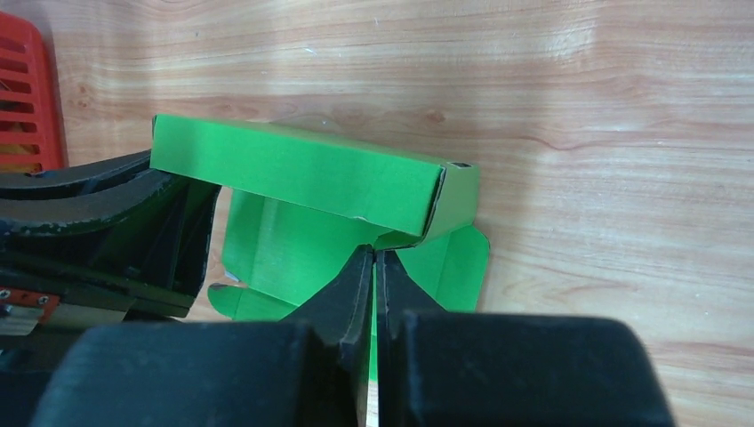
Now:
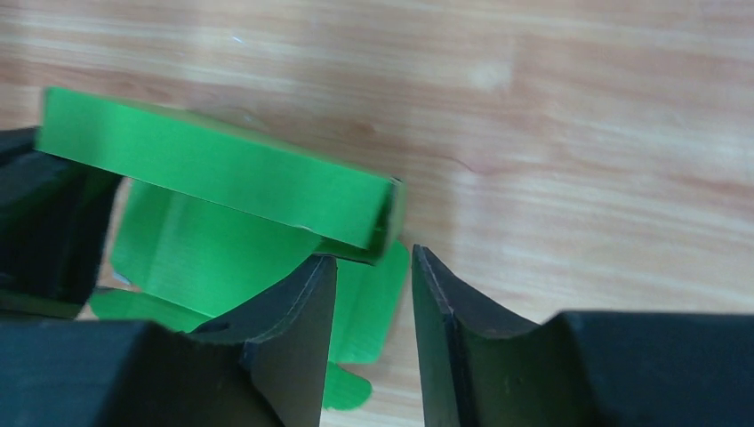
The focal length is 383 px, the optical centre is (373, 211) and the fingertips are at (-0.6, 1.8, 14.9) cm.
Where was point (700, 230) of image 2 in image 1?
out of view
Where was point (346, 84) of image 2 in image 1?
[412, 77]
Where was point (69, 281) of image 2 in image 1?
[181, 275]
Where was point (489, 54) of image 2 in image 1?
[565, 17]
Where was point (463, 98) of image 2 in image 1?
[538, 71]
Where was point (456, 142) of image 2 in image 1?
[534, 120]
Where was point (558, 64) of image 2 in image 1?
[653, 13]
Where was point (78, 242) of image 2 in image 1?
[190, 243]
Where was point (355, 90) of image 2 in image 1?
[422, 80]
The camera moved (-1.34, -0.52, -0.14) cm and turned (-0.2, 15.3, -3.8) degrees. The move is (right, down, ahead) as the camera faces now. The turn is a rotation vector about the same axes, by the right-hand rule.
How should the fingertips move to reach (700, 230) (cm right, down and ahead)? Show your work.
Match in image 1: out of view, so can't triangulate
Depth ≈ 18.0 cm
Right of the camera ≈ 15.6 cm
Down from the camera ≈ 0.9 cm
Offset = (right, down, depth) - fingertips = (15.6, 0.9, 18.0) - (-0.6, 1.8, 14.9) = (16.2, -0.9, 3.1) cm
Would the fingertips close on that exact spot? no
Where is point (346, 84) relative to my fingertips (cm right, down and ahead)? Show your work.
Match in image 1: (412, 77)
Lens distortion: small
Without the rotation = (412, 77) rotated by (0.2, -15.3, 3.8) degrees = (318, 74)
Shift in x = 318 - 346 = -28 px
Pixels from centre = 318 - 373 = -55 px
Depth = (focal length · move right - pixels from centre · move ahead) / shift = (383 · (-1.34) - (-55) · (-0.14)) / (-28) = (-513.22 - 7.7) / (-28) = -520.92 / (-28) = 18.6 cm
Right of the camera = (x - centre x) · depth / focal length = (346 - 373) · 18.6 / 383 = -1.3 cm
Down from the camera = (y - centre y) · depth / focal length = (84 - 211) · 18.6 / 383 = -6.2 cm
Offset = (right, down, depth) - fingertips = (-1.3, -6.2, 18.6) - (-0.6, 1.8, 14.9) = (-0.7, -8.0, 3.7) cm
Would the fingertips close on that exact spot? no
